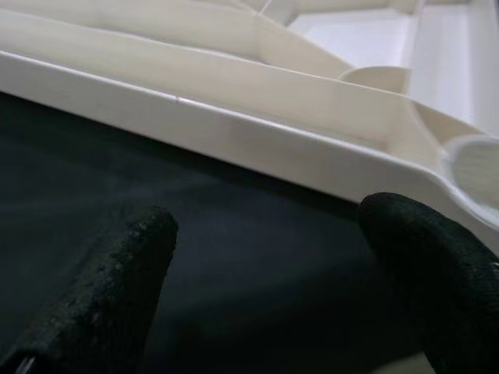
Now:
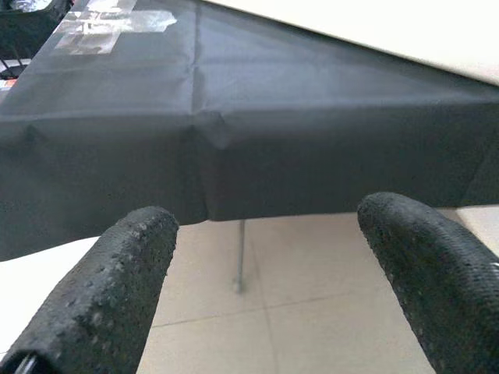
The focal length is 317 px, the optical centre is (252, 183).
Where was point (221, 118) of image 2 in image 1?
out of view
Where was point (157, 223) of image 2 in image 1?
on the gripper
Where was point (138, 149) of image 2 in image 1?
out of view
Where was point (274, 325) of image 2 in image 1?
out of view
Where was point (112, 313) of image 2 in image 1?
on the gripper
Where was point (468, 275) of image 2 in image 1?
on the gripper
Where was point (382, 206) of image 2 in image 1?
on the gripper
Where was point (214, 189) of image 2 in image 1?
out of view
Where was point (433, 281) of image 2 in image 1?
on the gripper
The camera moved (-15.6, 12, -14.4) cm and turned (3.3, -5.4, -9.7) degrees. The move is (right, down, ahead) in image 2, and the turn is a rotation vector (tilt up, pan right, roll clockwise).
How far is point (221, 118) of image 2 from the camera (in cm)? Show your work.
Same point in image 1: out of view, so can't triangulate
Depth by eye: about 27.3 cm
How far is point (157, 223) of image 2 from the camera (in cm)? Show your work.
Same point in image 1: it moves with the camera, so can't triangulate
Depth by eye: about 8.8 cm
